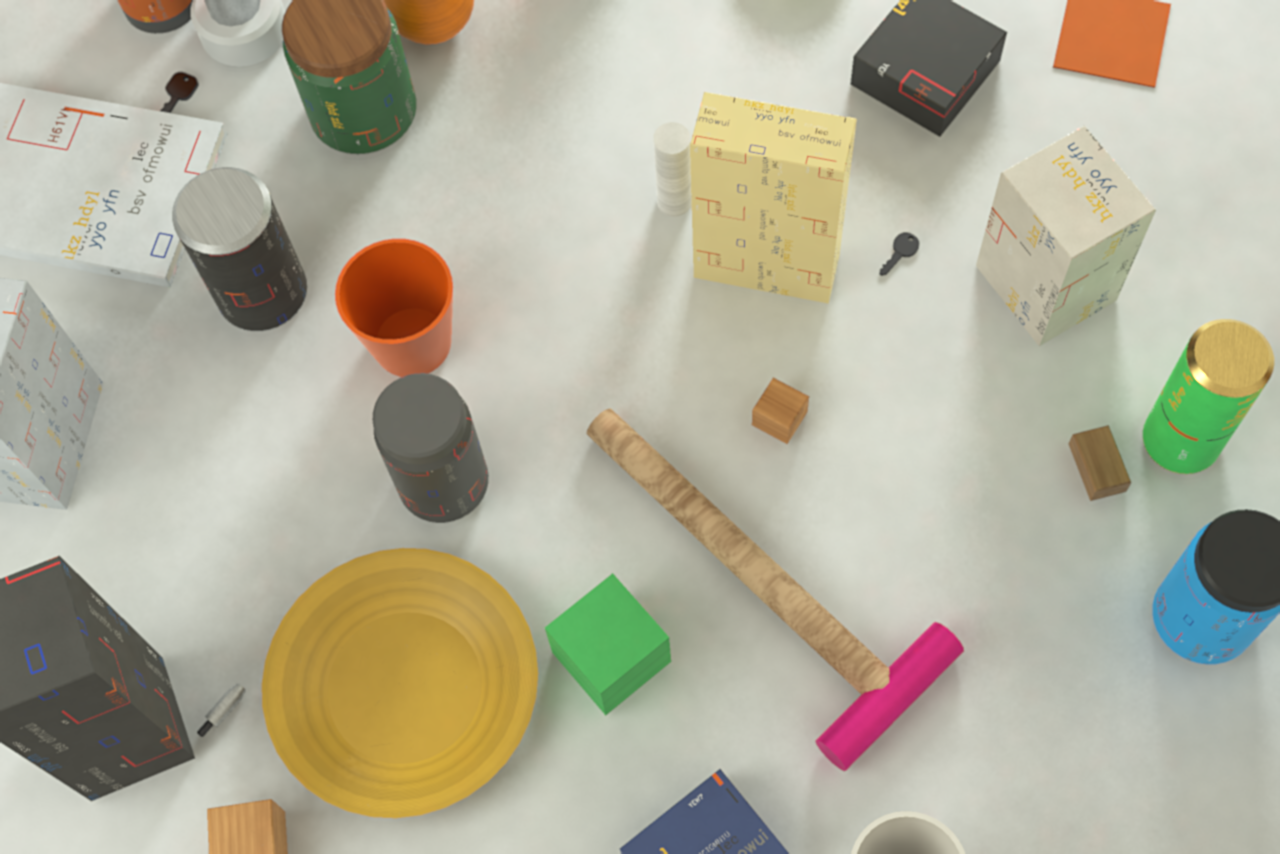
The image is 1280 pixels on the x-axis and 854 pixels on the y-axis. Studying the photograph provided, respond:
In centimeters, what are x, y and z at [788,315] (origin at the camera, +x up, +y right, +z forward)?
(7.9, 10.5, 127.4)

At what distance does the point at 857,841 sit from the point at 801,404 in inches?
12.53

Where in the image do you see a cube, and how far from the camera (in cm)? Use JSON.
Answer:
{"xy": [609, 644], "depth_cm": 112.6}

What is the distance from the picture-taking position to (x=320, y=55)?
4.074 feet

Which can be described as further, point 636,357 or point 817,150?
point 636,357

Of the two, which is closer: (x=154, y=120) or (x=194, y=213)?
(x=194, y=213)

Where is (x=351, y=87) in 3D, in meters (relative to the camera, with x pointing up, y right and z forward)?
(0.237, -0.201, 1.257)

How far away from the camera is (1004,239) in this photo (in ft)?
3.989

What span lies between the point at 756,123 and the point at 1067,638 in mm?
389

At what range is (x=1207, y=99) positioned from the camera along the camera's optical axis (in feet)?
4.365

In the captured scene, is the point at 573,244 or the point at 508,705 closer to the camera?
the point at 508,705

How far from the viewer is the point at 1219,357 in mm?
1101

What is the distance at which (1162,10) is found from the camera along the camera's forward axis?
1360mm

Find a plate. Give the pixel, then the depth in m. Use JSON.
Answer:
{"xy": [399, 683], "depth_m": 1.175}

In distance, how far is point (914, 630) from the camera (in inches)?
46.41

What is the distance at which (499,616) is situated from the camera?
46.31 inches

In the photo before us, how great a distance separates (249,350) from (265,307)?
0.143 feet

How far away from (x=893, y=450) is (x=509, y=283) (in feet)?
0.979

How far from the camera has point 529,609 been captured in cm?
119.5
